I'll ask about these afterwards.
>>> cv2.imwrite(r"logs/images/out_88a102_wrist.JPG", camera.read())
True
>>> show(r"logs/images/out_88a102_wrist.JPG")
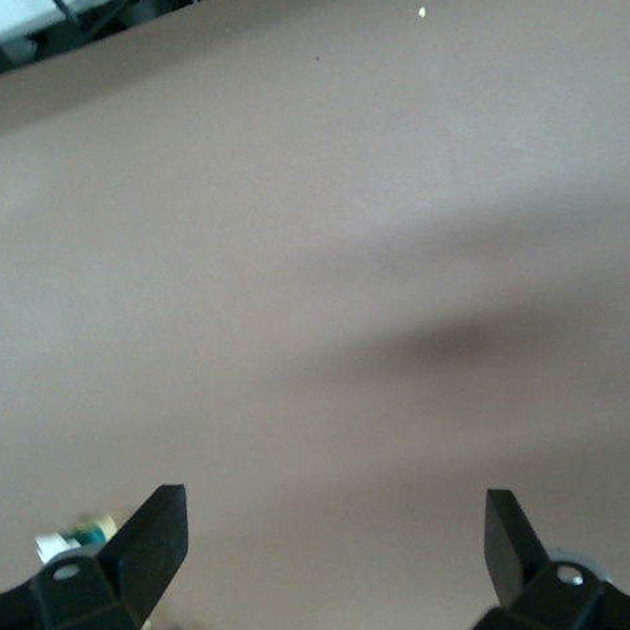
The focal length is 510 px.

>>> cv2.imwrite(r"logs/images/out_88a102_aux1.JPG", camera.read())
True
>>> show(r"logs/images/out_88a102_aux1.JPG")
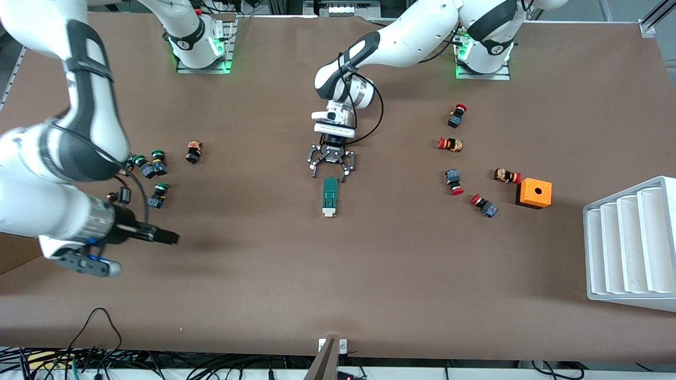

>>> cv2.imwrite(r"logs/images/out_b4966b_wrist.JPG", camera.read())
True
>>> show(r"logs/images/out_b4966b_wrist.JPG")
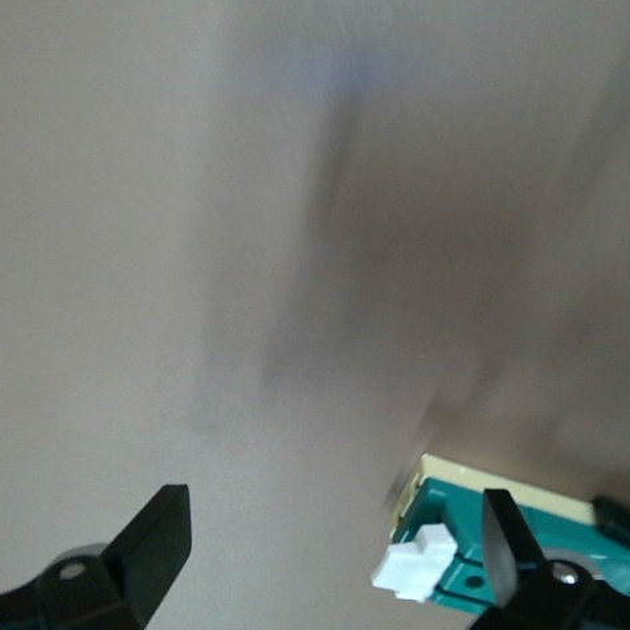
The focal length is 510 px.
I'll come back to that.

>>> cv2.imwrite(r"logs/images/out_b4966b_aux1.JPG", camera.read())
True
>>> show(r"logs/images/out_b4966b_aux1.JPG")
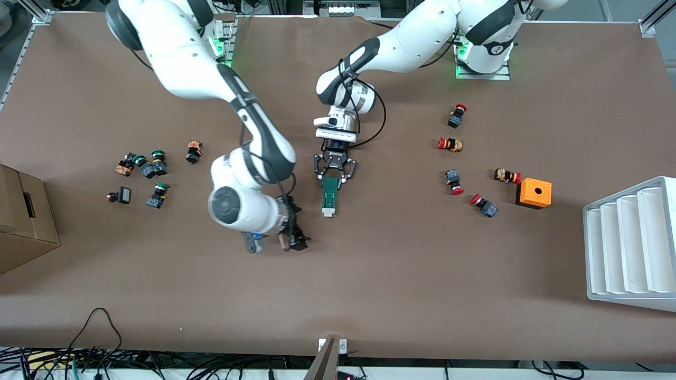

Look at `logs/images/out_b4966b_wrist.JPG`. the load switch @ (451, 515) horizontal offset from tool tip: right 0.043 metres
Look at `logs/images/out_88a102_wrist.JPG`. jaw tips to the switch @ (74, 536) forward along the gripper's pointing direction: 0.283 metres
